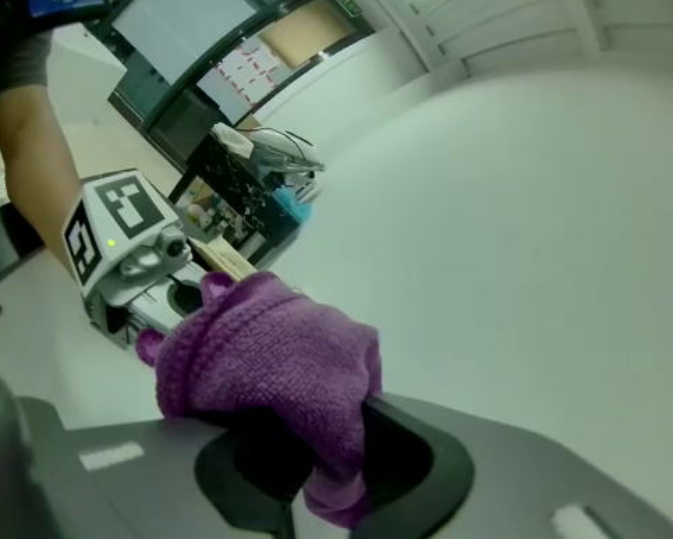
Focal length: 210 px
Which is closer: the cloth at (266, 369), the spot at pixel (475, 360)?
a) the cloth at (266, 369)
b) the spot at pixel (475, 360)
a) the cloth at (266, 369)

The spot at pixel (420, 277) vs the spot at pixel (294, 256): is the first one farther from the camera?
a) No
b) Yes
a) No

Quick one: the spot at pixel (357, 133) or the spot at pixel (293, 181), which is farther out from the camera?
a) the spot at pixel (357, 133)
b) the spot at pixel (293, 181)
a) the spot at pixel (357, 133)

The spot at pixel (525, 360) or the spot at pixel (473, 142), which one's closer?
a) the spot at pixel (473, 142)
b) the spot at pixel (525, 360)
b) the spot at pixel (525, 360)

